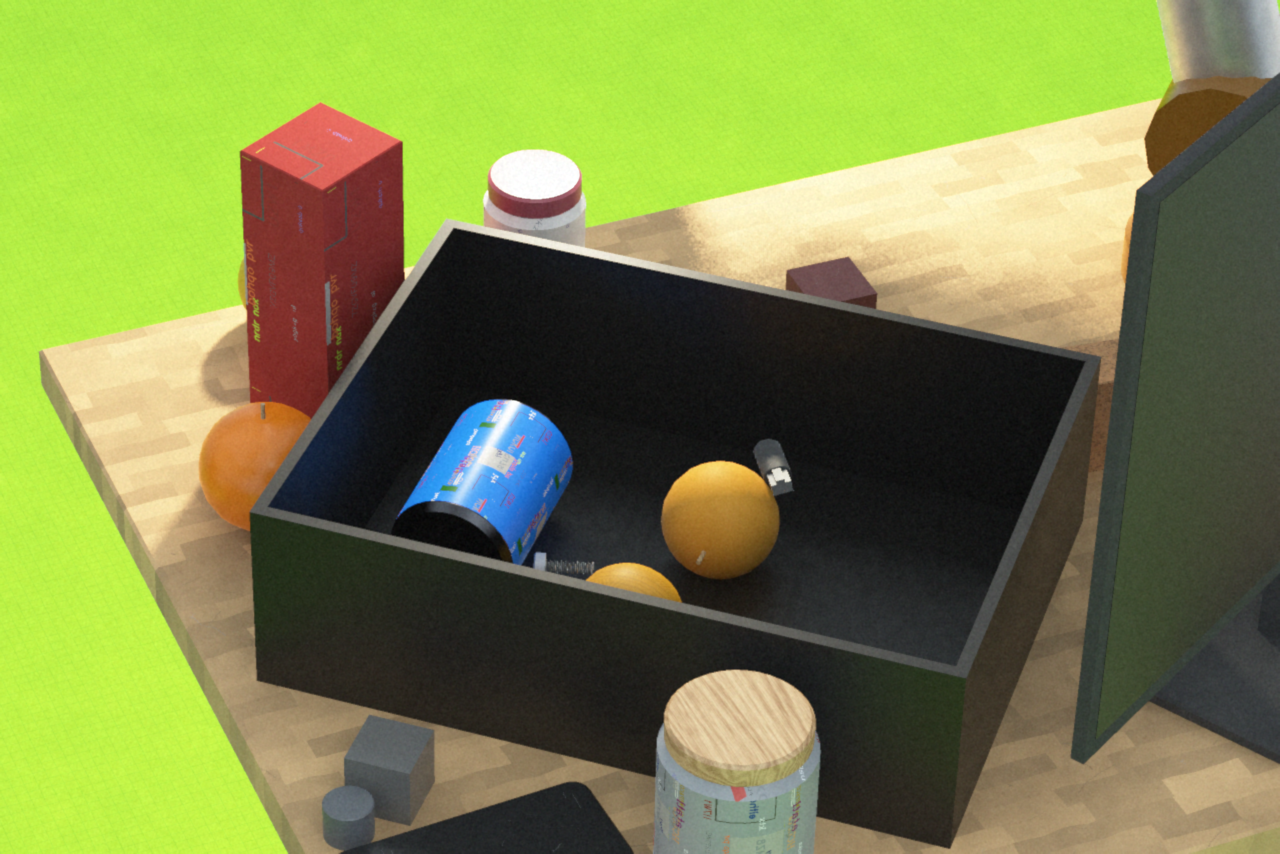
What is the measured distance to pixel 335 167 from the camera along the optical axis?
2346 millimetres

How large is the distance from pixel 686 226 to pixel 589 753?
1.714 ft

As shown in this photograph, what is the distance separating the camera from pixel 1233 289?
1.996m

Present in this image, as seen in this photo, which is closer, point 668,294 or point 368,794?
point 368,794

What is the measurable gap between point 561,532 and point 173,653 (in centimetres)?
124.2

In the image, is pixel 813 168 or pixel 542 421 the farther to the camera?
pixel 813 168

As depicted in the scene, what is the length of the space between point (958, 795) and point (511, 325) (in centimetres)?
45.6

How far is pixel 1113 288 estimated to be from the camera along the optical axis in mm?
2603

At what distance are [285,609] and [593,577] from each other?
17.1cm

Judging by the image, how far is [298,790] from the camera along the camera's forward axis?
7.247 feet

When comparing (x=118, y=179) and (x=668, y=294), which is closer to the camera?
(x=668, y=294)

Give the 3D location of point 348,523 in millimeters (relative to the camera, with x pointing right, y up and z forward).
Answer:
(-168, -56, 2355)

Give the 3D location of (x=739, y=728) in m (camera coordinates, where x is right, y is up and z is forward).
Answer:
(0.051, -0.154, 2.089)

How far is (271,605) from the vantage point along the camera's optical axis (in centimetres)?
224.3

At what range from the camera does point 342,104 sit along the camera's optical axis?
14.032 feet

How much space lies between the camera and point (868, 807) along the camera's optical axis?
2185mm

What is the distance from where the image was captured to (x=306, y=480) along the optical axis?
2.266 meters
